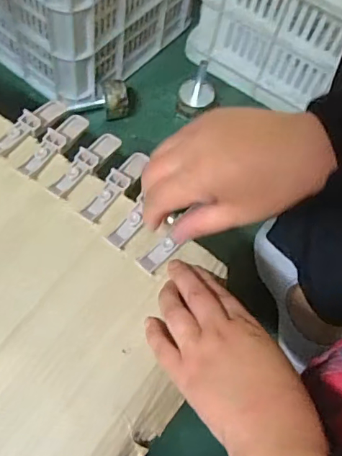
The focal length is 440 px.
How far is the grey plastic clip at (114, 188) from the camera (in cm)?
40.7
